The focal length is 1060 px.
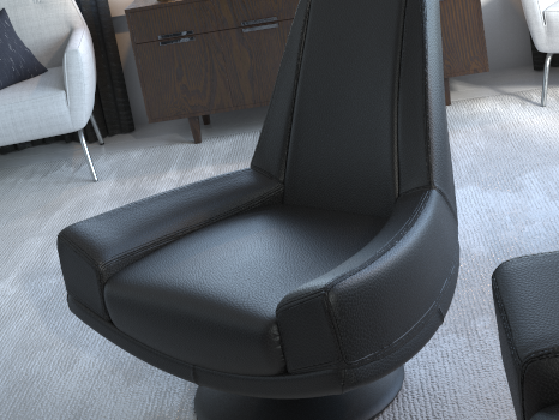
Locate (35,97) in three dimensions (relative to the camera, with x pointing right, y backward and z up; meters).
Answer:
(-0.93, -4.05, 0.43)

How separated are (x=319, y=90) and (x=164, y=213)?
46 centimetres

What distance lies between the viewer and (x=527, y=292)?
177 cm

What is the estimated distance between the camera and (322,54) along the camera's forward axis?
249cm

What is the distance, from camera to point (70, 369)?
8.96 ft

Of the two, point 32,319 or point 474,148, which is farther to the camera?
point 474,148

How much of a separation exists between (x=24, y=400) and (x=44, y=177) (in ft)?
6.07

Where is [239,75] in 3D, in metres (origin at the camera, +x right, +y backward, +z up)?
(-0.16, -4.26, 0.54)

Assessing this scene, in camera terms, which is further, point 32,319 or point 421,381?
point 32,319

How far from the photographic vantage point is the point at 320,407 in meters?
2.28

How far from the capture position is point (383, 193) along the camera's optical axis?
2.39 metres

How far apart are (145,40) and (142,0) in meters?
0.22

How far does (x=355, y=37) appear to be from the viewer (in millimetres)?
2436

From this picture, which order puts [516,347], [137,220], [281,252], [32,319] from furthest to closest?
[32,319] → [137,220] → [281,252] → [516,347]

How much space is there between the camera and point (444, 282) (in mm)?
2161

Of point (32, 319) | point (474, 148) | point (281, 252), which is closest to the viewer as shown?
point (281, 252)

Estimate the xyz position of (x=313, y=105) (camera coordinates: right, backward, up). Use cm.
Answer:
(8, -251, 25)

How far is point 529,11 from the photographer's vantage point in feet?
12.9

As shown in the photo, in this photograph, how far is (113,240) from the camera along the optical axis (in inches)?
92.8

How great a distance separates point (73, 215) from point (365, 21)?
1.75m

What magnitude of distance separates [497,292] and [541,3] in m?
2.37

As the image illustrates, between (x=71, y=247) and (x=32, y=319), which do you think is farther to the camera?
(x=32, y=319)

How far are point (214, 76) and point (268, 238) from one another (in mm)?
2037
